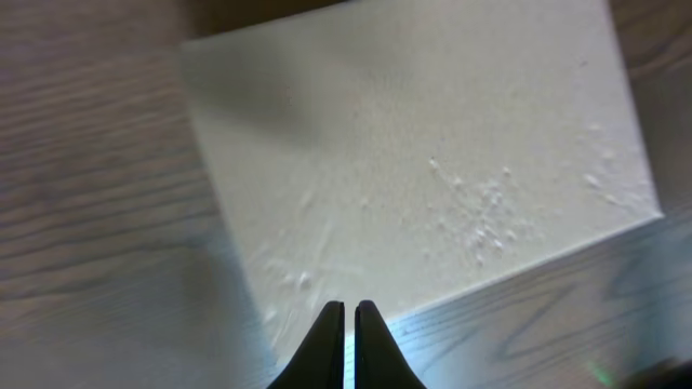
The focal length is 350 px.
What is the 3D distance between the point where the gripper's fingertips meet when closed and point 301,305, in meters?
0.071

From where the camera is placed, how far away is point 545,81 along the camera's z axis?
0.548ft

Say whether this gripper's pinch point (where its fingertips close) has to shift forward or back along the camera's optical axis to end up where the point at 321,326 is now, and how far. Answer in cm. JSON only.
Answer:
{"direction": "back", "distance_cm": 1.8}

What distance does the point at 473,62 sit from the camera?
163 mm

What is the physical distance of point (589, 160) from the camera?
173mm

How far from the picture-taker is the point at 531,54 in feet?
0.543

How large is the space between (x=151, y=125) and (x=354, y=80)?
0.509 ft

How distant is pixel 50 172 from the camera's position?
227mm

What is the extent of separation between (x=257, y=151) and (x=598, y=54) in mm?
168

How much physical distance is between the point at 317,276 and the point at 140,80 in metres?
0.175

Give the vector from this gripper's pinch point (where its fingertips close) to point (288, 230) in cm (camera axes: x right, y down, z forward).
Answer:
(-2.6, -1.8, 6.4)

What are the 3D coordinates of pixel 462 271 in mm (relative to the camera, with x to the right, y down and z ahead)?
(57, 38, 174)

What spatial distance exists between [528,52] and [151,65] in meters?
0.220

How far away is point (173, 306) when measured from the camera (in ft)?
0.883

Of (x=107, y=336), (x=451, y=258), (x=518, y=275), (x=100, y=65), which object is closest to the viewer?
(x=451, y=258)

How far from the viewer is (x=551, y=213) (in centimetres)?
17.4

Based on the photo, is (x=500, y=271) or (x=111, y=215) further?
(x=111, y=215)

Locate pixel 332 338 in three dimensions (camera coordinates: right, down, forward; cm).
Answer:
(-0.3, 3.0, 7.2)

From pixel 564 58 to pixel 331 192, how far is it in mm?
129

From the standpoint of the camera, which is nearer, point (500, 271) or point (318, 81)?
point (318, 81)

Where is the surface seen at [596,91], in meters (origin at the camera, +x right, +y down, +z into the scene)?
(0.122, -0.051, 0.170)

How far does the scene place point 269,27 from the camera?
0.468 feet

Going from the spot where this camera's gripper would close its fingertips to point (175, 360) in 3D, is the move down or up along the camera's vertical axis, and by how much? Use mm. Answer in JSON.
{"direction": "down", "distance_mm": 100}

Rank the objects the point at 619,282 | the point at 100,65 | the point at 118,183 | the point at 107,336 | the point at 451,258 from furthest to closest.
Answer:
the point at 619,282
the point at 107,336
the point at 118,183
the point at 100,65
the point at 451,258

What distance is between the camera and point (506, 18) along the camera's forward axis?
16.2 centimetres

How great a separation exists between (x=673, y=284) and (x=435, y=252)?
39.4 cm

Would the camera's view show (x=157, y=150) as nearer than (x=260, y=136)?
No
